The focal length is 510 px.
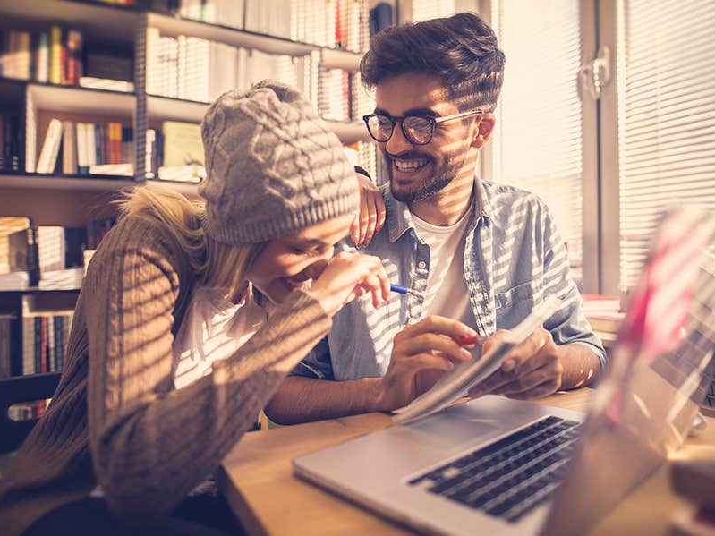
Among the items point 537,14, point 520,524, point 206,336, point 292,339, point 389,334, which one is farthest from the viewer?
point 537,14

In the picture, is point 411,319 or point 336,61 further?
point 336,61

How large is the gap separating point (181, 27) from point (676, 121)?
2069 millimetres

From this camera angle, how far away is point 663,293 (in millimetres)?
376

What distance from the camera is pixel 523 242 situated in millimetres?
1348

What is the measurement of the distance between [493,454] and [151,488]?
404mm

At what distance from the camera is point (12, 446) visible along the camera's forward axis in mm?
1014

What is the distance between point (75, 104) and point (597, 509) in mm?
2537

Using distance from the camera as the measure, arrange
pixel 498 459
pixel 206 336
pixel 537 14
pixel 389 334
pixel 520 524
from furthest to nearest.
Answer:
pixel 537 14
pixel 389 334
pixel 206 336
pixel 498 459
pixel 520 524

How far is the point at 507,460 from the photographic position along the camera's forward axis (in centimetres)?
57

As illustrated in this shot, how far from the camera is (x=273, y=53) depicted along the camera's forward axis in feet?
8.49

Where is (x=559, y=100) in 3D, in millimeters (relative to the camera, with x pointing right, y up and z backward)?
(909, 751, -2264)

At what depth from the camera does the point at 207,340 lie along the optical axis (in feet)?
3.37

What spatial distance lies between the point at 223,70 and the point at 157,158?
52 centimetres

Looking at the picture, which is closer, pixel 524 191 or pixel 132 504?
pixel 132 504

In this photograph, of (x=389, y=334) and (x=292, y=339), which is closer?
(x=292, y=339)

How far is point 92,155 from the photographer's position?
2.23 m

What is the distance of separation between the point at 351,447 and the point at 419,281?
27.8 inches

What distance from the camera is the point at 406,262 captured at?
129 centimetres

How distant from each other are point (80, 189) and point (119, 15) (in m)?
0.79

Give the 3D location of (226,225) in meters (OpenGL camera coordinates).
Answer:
(-0.23, 0.07, -0.89)

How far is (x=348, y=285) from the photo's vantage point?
0.84 m

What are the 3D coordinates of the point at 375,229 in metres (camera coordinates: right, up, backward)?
(0.05, 0.10, -1.27)
